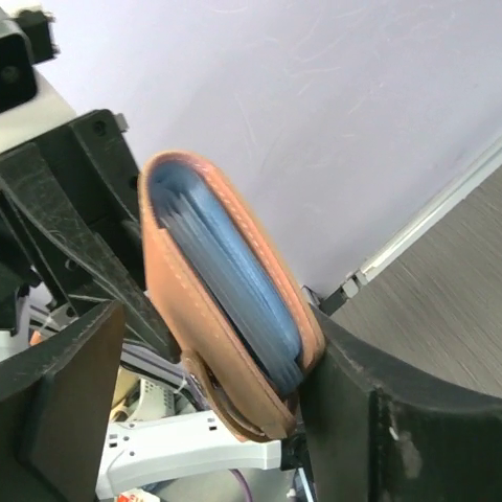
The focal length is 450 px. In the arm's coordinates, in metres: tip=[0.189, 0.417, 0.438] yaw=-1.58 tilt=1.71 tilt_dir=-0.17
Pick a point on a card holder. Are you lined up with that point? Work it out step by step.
Card holder: at (223, 288)
Going straight down, the gripper lands at: (203, 311)
Error right in the picture ≈ 0.023 m
Error up in the picture ≈ -0.018 m (measured in the arm's xy plane; from this camera angle, the point appears above the landing spot)
Picture right, in the arm's axes = (cos(yaw), sin(yaw)) = (cos(-1.58), sin(-1.58)) = (-0.009, -1.000)
Picture up, in the arm's axes = (-sin(yaw), cos(yaw)) = (1.000, -0.009)
Move = error right * picture right + error up * picture up = 0.023 * (-0.009, -1.000) + (-0.018) * (1.000, -0.009) = (-0.018, -0.023) m
Target = tip + move = (0.189, 0.417) + (-0.018, -0.023) = (0.171, 0.394) m
Length of the move = sqrt((-0.018)^2 + (-0.023)^2) = 0.029 m
Lined up (within 0.02 m)? 0.029 >= 0.02, so no
